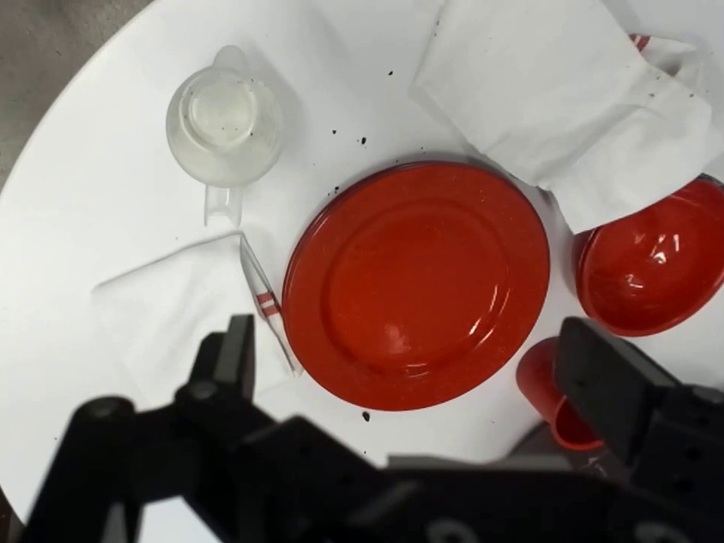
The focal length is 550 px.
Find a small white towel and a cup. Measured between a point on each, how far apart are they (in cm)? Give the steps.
Small white towel: at (538, 80), depth ≈ 45.3 cm
Cup: at (220, 106), depth ≈ 38.0 cm
Offset in the image plane ≈ 25.4 cm
Depth offset = 45.3 - 38.0 = 7.3 cm
Straight-line distance = sqrt(offset in the image plane^2 + depth offset^2) = sqrt(25.4^2 + 7.3^2) = 26.4 cm
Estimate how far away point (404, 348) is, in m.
0.55
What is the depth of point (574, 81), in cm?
45.2
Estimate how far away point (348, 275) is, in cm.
50.6
